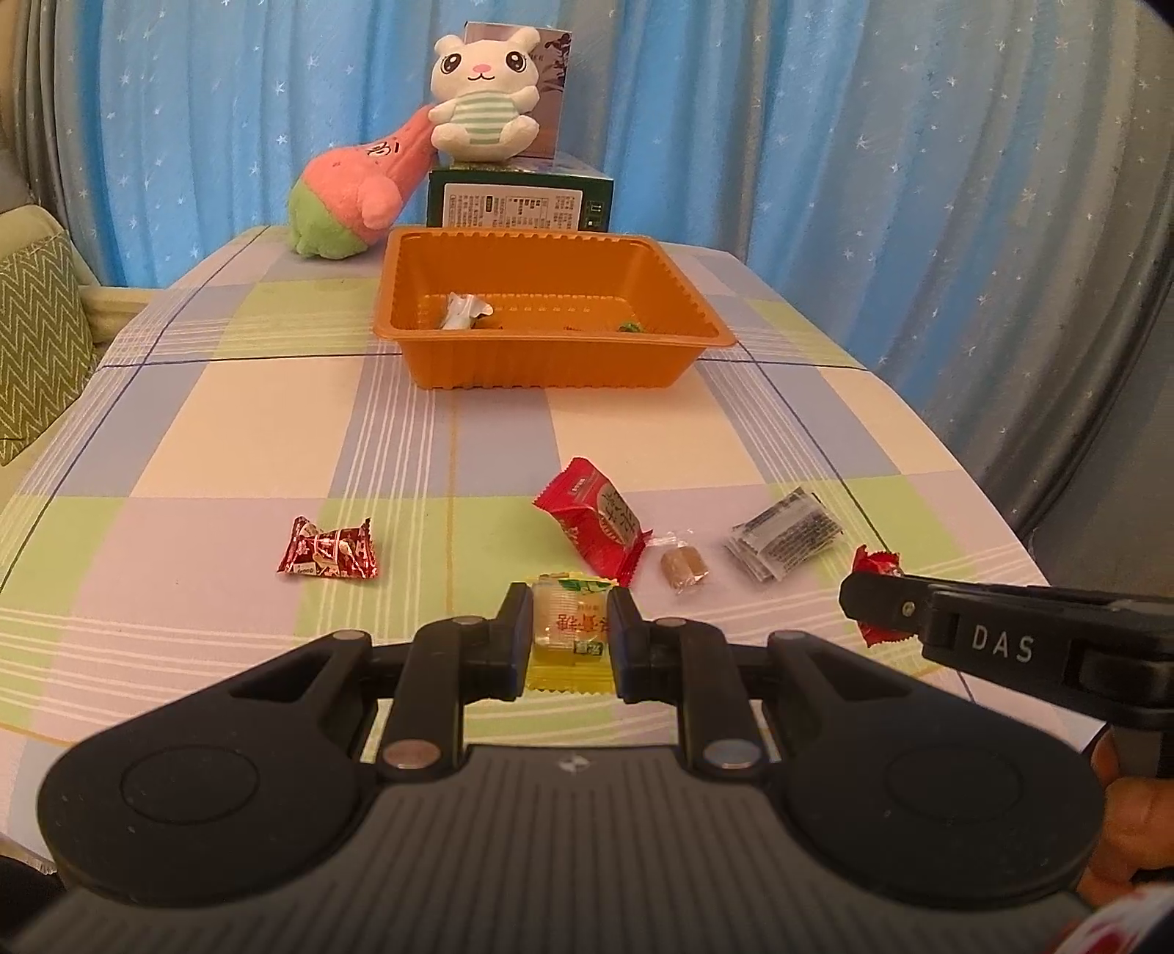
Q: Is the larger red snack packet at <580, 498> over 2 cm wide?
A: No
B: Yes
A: B: Yes
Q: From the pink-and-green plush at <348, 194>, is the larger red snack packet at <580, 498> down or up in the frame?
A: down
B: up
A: A: down
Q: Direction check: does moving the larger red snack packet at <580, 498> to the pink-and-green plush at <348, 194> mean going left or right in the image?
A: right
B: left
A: B: left
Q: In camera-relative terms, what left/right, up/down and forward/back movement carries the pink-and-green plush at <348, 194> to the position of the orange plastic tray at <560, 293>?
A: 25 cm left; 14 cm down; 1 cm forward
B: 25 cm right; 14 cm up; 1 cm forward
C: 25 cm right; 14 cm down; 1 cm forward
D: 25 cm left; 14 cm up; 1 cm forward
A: C: 25 cm right; 14 cm down; 1 cm forward
